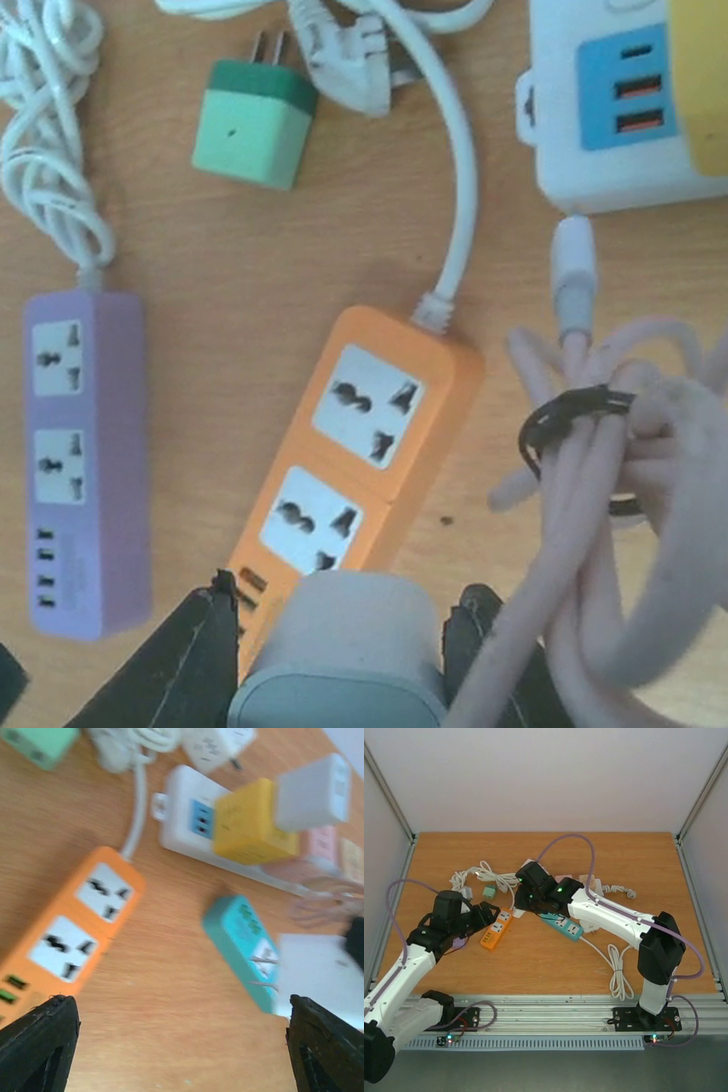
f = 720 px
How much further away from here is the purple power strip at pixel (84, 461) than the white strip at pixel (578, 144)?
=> 95mm
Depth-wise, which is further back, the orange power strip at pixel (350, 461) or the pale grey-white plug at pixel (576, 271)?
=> The orange power strip
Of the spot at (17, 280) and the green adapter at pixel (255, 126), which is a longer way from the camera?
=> The spot at (17, 280)
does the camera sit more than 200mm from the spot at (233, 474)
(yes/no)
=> Yes
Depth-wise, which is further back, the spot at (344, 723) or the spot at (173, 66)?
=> The spot at (173, 66)
